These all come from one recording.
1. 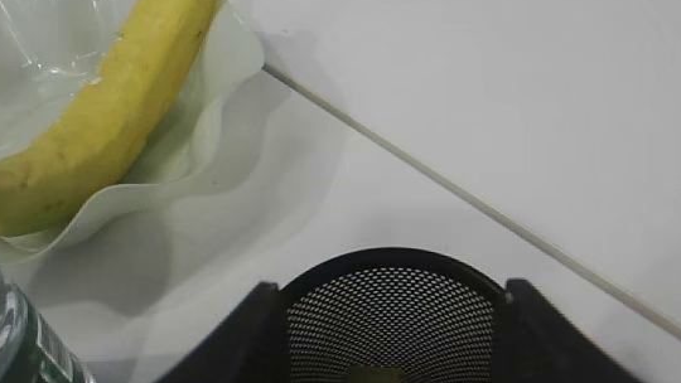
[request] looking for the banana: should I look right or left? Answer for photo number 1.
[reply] left
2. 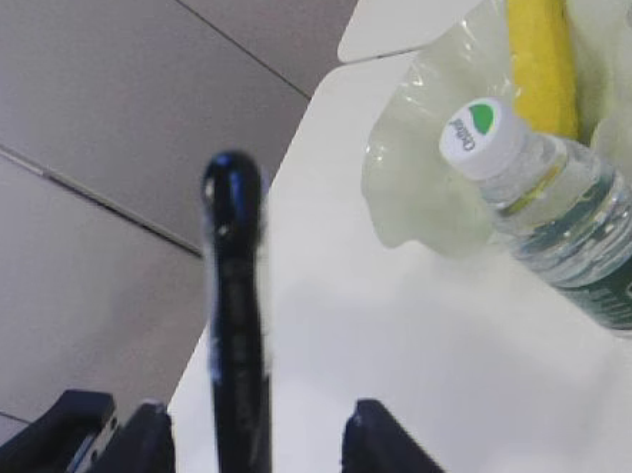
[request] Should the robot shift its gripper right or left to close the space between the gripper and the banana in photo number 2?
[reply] right
